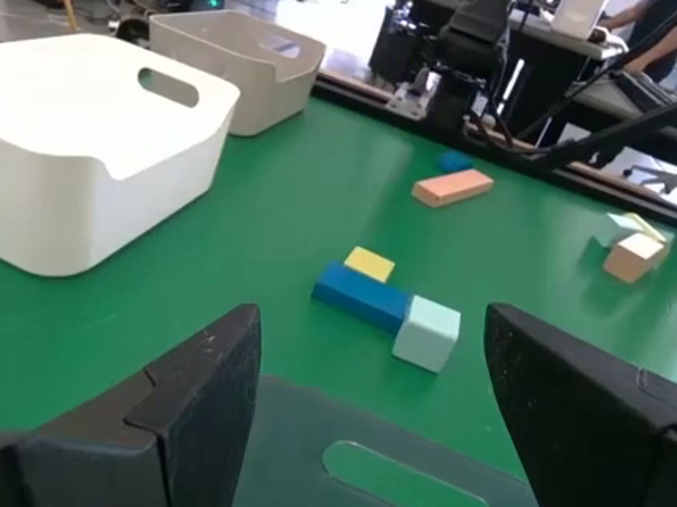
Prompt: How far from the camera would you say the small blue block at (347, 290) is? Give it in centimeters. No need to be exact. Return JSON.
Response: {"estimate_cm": 33}

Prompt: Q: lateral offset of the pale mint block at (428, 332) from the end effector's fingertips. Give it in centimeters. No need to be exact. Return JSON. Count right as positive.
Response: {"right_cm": 5}

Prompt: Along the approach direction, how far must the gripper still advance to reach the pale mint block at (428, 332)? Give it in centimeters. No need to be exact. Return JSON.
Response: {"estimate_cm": 17}

